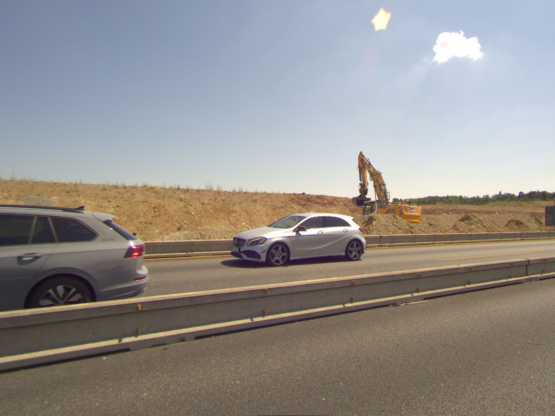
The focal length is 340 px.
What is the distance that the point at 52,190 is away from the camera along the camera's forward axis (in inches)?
1361

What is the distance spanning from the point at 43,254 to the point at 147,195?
119 feet

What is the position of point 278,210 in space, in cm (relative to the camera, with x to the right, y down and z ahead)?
(15, 32, 4323)

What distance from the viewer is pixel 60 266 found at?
4.24 metres

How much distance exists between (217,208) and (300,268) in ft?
106

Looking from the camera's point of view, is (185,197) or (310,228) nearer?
(310,228)

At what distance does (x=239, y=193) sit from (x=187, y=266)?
130 ft

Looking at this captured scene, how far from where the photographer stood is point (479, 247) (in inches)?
556

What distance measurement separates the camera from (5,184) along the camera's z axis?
33.5 meters

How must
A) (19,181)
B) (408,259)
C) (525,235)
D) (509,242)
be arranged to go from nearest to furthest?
1. (408,259)
2. (509,242)
3. (525,235)
4. (19,181)

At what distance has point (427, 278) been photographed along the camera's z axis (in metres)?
6.09

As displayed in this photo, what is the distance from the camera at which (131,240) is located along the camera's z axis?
4.79 m

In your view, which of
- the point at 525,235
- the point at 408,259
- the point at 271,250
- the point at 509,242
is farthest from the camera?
the point at 525,235

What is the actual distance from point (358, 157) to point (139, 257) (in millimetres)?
32758

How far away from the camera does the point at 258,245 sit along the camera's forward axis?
392 inches

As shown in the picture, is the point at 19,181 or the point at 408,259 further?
the point at 19,181

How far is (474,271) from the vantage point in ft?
22.1

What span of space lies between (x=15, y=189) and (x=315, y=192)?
35.0 metres

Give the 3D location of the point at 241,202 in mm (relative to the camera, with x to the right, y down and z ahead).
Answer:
(-4395, -631, 42605)

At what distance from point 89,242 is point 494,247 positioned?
602 inches

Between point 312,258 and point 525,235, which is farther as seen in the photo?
point 525,235

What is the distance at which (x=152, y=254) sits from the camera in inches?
187

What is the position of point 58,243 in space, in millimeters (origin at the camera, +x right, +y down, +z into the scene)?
(-2636, 411, 4233)
